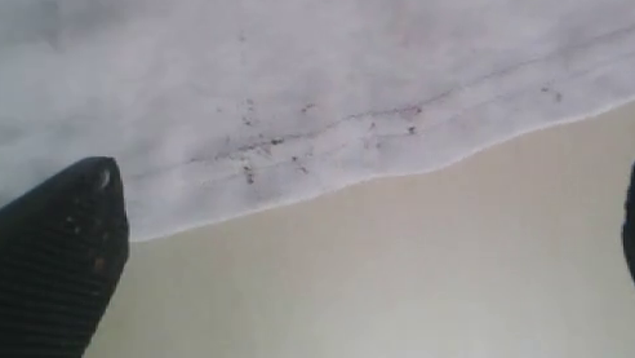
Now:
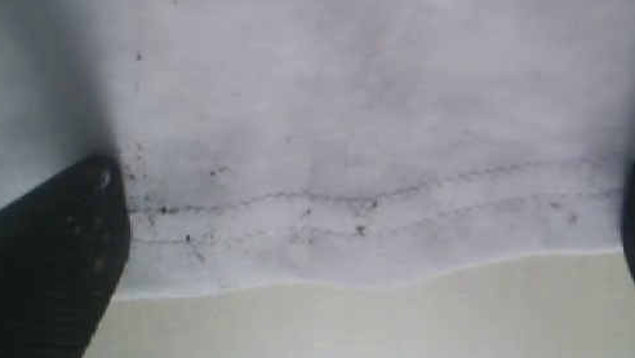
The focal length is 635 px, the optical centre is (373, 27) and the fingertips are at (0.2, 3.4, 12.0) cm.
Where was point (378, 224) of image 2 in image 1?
[424, 124]
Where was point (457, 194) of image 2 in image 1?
[475, 94]
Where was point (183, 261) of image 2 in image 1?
[294, 175]
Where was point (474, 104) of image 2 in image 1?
[479, 28]
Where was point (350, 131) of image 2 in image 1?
[394, 63]
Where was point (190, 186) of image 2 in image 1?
[289, 122]
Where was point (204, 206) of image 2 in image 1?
[302, 133]
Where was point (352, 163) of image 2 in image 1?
[398, 85]
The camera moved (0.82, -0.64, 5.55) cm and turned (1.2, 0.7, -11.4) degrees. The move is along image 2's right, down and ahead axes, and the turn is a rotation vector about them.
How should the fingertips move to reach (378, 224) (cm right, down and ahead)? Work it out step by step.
Match in image 1: (424, 124)
Lens distortion: small
Corrected for the turn = (424, 124) rotated by (-1.2, -0.7, 11.4) degrees = (395, 145)
Shift in y = 145 - 224 = -79 px
Pixels from centre = 145 - 27 = 118 px
Depth = (focal length · move down - pixels from centre · move ahead) / shift = (635 · (-0.64) - 118 · 5.55) / (-79) = (-406.4 - 654.9) / (-79) = -1061.3 / (-79) = 13.4 cm
Right of the camera = (x - centre x) · depth / focal length = (378 - 373) · 13.4 / 635 = 0.1 cm
Down from the camera = (y - centre y) · depth / focal length = (224 - 27) · 13.4 / 635 = 4.2 cm
From the fingertips = (right, down, depth) - fingertips = (0.1, 4.2, 13.4) - (0.2, 3.4, 12.0) = (-0.1, 0.8, 1.4) cm
Would the fingertips close on that exact spot? maybe
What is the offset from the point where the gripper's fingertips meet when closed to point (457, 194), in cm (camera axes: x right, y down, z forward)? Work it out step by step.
Match in image 1: (475, 94)
Lens distortion: small
Corrected for the turn = (475, 94) rotated by (-1.2, -0.7, 11.4) degrees = (451, 125)
Shift in y = 125 - 194 = -69 px
Pixels from centre = 125 - 27 = 98 px
Depth = (focal length · move down - pixels from centre · move ahead) / shift = (635 · (-0.64) - 98 · 5.55) / (-69) = (-406.4 - 543.9) / (-69) = -950.3 / (-69) = 13.8 cm
Right of the camera = (x - centre x) · depth / focal length = (457 - 373) · 13.8 / 635 = 1.8 cm
Down from the camera = (y - centre y) · depth / focal length = (194 - 27) · 13.8 / 635 = 3.6 cm
From the fingertips = (right, down, depth) - fingertips = (1.8, 3.6, 13.8) - (0.2, 3.4, 12.0) = (1.6, 0.2, 1.8) cm
Would the fingertips close on that exact spot? no
